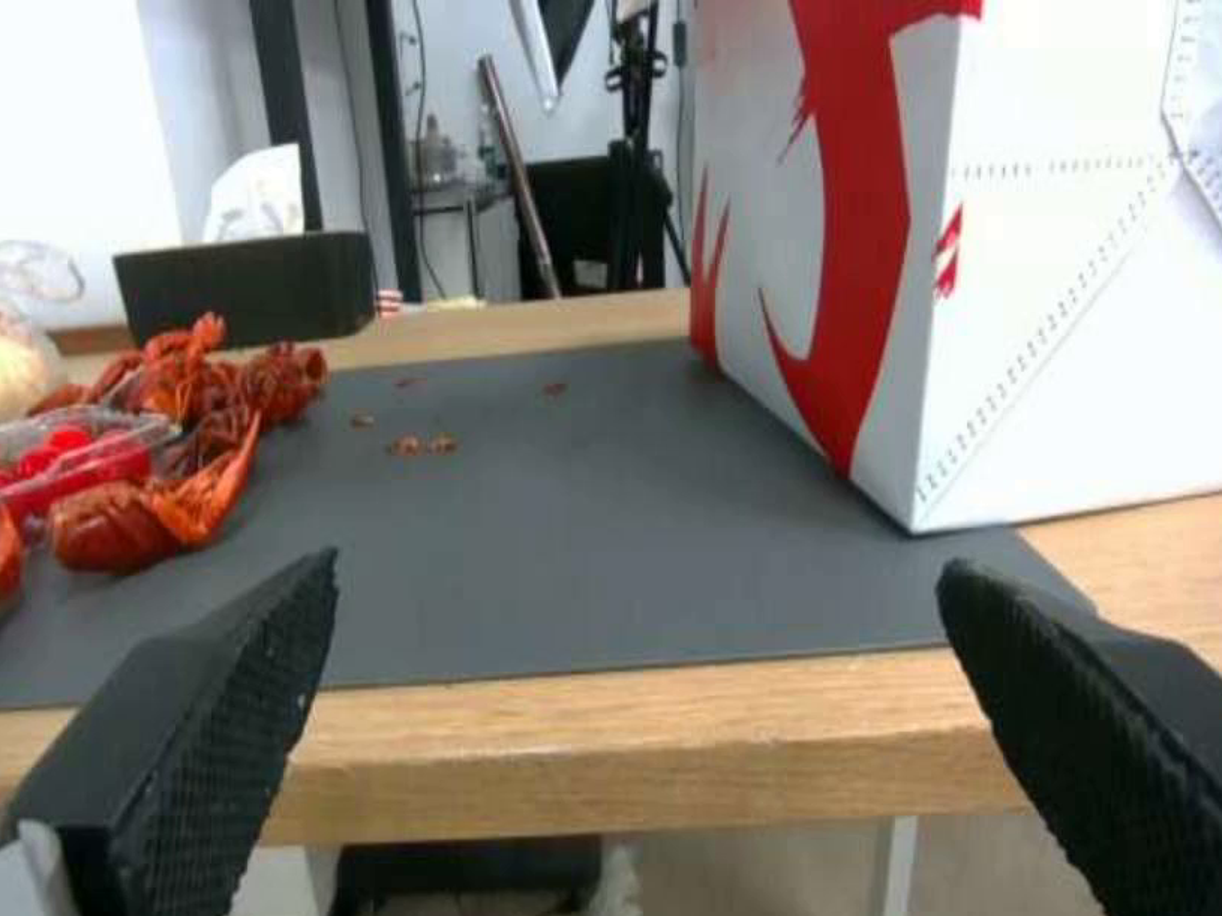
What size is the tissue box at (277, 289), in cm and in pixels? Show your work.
Physical size ~ 24.5 cm
Edge pixels: (124, 305), (372, 280)
Size in pixels = sqrt((372 - 124)**2 + (305 - 280)**2) = 249 px
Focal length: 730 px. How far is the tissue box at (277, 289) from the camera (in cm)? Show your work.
Distance = focal length * physical size / size in pixels = 730 * 24.5 / 249 = 71.8 cm
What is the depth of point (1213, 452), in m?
0.280
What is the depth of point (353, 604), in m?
0.280
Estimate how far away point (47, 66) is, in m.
0.769
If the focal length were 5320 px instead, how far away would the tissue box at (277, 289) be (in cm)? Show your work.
Distance = focal length * physical size / size in pixels = 5320 * 24.5 / 249 = 523.5 cm
